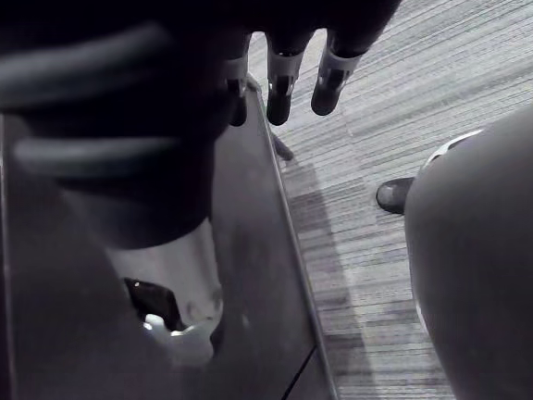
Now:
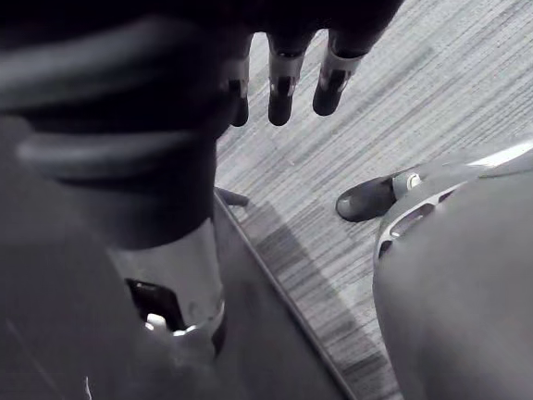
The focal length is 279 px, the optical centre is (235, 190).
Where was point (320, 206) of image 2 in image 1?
[361, 186]
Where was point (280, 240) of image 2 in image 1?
[309, 203]
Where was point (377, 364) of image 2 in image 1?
[353, 343]
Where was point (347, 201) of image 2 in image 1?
[391, 189]
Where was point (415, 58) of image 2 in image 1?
[532, 65]
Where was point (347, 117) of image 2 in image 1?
[429, 105]
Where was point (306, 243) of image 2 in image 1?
[333, 215]
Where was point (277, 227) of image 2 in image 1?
[311, 190]
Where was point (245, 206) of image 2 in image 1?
[288, 160]
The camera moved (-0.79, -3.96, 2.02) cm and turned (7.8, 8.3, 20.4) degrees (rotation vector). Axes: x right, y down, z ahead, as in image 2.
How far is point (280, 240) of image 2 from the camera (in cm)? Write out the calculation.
In image 1: (309, 203)
Lens distortion: small
Without the rotation = (309, 203) rotated by (-7.8, -8.3, -20.4) degrees = (275, 221)
Parallax in y = 221 − 240 = -19 px
Pixels from centre = 221 − 190 = 31 px
Depth = (focal length × move down − pixels from centre × move ahead) / parallax = (279 × (-3.96) − 31 × 2.02) / (-19) = (-1104.84 − 62.62) / (-19) = -1167.46 / (-19) = 61.4 cm
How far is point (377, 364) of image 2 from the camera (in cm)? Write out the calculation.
In image 1: (353, 343)
Lens distortion: small
Without the rotation = (353, 343) rotated by (-7.8, -8.3, -20.4) degrees = (367, 338)
Parallax in y = 338 − 364 = -26 px
Pixels from centre = 338 − 190 = 148 px
Depth = (focal length × move down − pixels from centre × move ahead) / parallax = (279 × (-3.96) − 148 × 2.02) / (-26) = (-1104.84 − 298.96) / (-26) = -1403.8 / (-26) = 54.0 cm
